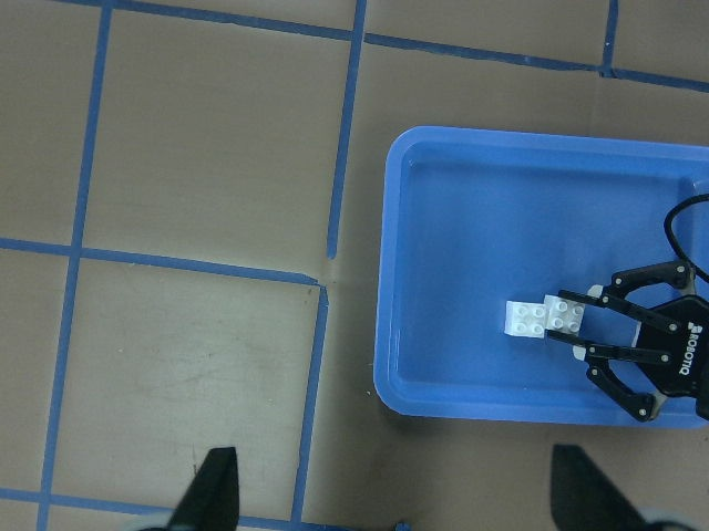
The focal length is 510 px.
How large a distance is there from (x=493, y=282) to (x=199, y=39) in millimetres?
366

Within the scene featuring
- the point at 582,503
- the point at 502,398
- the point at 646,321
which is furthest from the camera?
the point at 502,398

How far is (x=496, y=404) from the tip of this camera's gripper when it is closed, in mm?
338

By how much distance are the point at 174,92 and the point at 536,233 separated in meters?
0.373

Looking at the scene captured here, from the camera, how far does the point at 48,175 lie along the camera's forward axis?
486mm

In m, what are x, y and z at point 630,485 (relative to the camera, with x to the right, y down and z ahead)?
(0.270, 0.215, 0.505)

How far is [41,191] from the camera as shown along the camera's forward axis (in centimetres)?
48.6

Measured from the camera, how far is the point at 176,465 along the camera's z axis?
49.1cm

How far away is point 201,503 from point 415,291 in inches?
15.48

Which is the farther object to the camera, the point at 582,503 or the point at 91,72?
the point at 91,72

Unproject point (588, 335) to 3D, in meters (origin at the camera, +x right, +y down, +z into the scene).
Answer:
(0.225, 0.066, 0.500)

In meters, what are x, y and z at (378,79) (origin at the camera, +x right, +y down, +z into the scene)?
(0.020, -0.182, 0.495)

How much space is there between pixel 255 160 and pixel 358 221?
11.5 cm

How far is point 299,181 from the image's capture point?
1.620 feet

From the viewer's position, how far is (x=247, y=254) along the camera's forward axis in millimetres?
493

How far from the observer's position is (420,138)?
46.4 cm

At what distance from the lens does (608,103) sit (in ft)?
1.647

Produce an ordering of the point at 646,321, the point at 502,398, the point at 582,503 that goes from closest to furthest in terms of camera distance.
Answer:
the point at 582,503 < the point at 646,321 < the point at 502,398

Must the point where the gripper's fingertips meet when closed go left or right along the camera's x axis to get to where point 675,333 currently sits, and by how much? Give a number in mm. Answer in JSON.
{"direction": "right", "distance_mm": 232}

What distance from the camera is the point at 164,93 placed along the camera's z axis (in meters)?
0.489

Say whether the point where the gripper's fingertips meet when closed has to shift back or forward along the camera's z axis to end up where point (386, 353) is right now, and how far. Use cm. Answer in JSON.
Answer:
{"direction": "forward", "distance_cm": 30.4}

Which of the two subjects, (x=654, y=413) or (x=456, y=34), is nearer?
(x=654, y=413)

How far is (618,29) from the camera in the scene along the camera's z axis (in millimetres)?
502

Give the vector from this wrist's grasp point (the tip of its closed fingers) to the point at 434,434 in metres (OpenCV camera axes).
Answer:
(0.063, 0.104, 0.338)

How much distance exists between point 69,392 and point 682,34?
0.689 metres

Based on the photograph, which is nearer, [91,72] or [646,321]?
[646,321]

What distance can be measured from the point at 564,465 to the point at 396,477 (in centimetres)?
39.3
